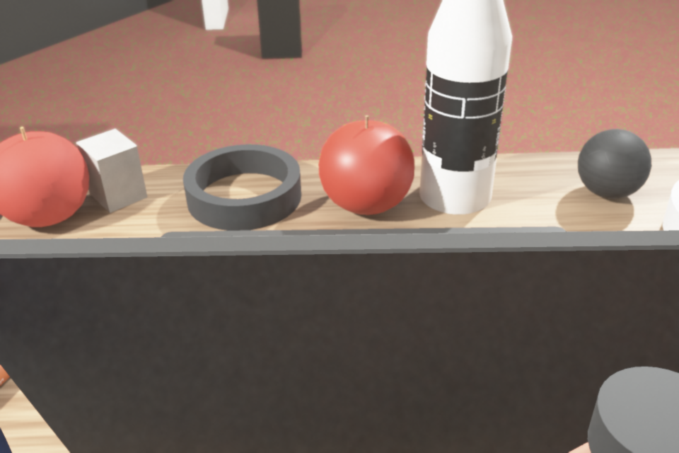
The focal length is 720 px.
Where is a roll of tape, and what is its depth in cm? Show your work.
Location: (242, 209)
Opposite edges: (184, 191), (300, 184)
Apparent span = sqrt((300 - 184)**2 + (191 - 184)**2) = 116 px
Real span ~ 9.2 cm
Distance from the camera = focal length * real span / apparent span = 720 * 9.2 / 116 = 57.1 cm
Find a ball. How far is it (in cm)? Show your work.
Location: (614, 163)
Opposite edges: (614, 129), (614, 198)
Apparent span = 198 - 129 = 69 px
Real span ~ 5.5 cm
Distance from the camera = focal length * real span / apparent span = 720 * 5.5 / 69 = 57.4 cm
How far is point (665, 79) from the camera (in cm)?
245.7
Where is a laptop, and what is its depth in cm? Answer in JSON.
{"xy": [334, 336], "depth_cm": 27.8}
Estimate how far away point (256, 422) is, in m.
0.340
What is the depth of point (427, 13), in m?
3.009
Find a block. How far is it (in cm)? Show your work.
Location: (113, 170)
Opposite edges: (103, 133), (122, 206)
Apparent span = sqrt((122 - 103)**2 + (206 - 133)**2) = 75 px
Real span ~ 6.2 cm
Distance from the camera = focal length * real span / apparent span = 720 * 6.2 / 75 = 59.5 cm
